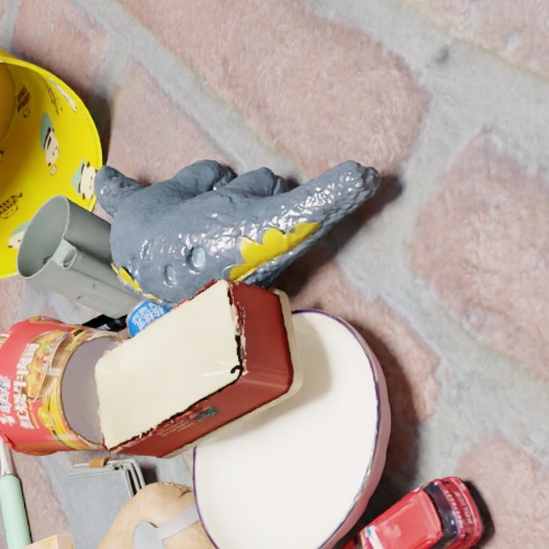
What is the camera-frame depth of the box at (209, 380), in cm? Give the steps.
Opposite edges: (99, 419), (292, 318)
True span parallel to the image plane ≈ 16.2 cm
Span in pixels = sqrt((292 - 99)^2 + (419 - 318)^2) = 218 px
Focal length ≈ 1010 px
Distance from the camera = focal length * true span / span in pixels = 1010 * 16.2 / 218 = 75.1 cm
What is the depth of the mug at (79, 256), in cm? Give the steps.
Opposite edges: (19, 243), (142, 298)
True span parallel to the image plane ≈ 12.3 cm
Span in pixels = sqrt((142 - 19)^2 + (298 - 243)^2) = 135 px
Distance from the camera = focal length * true span / span in pixels = 1010 * 12.3 / 135 = 92.0 cm
